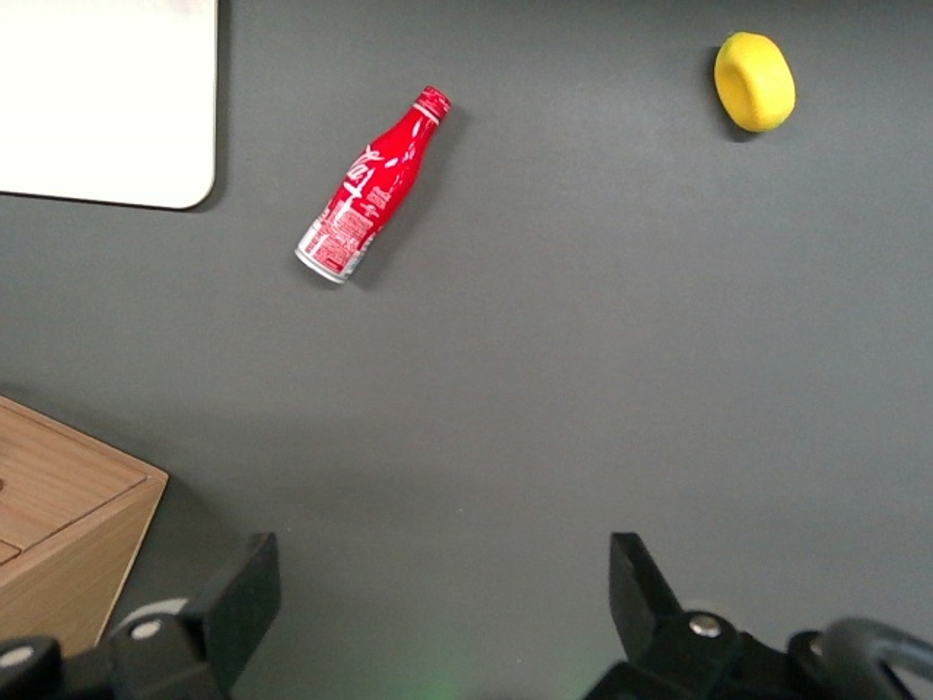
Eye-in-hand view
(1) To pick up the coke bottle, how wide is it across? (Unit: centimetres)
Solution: 5.0
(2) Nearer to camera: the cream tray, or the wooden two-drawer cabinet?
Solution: wooden two-drawer cabinet
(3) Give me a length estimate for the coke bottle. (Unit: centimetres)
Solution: 19.2
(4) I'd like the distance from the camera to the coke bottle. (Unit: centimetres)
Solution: 48.1
